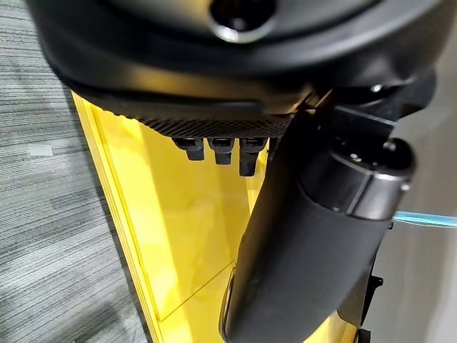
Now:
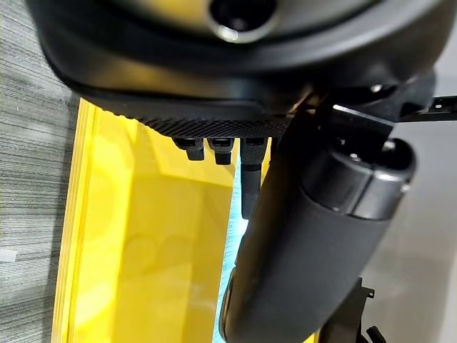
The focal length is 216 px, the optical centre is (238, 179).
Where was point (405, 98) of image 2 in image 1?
on the gripper
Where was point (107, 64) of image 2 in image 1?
on the gripper
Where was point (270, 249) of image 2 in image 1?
on the gripper
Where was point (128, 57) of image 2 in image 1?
on the gripper
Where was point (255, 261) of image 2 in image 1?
on the gripper
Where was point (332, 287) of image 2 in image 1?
on the gripper
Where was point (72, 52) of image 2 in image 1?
on the gripper
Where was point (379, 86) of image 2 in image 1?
on the gripper
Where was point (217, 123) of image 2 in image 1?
on the gripper
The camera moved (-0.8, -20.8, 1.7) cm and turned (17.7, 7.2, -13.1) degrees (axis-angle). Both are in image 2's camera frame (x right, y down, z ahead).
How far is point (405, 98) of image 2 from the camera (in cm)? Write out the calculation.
Same point in image 1: it moves with the camera, so can't triangulate
Estimated depth ~ 5.5 cm
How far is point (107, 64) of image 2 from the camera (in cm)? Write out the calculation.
Same point in image 1: it moves with the camera, so can't triangulate
Estimated depth ~ 4.9 cm
